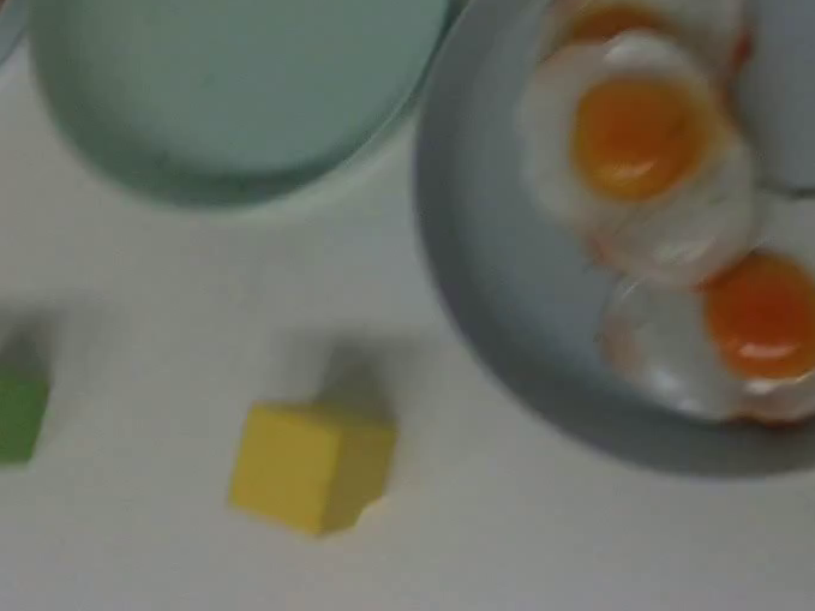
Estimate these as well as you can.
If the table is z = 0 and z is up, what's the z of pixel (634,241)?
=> It's 1.9cm up.
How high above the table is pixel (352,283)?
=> Its height is 0.0cm.
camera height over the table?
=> It's 32.6cm up.
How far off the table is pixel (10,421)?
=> It's 1.6cm up.
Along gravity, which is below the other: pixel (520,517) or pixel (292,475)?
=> Pixel (520,517) is lower.
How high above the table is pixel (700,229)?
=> It's 1.8cm up.
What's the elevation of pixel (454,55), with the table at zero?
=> Its height is 1.6cm.
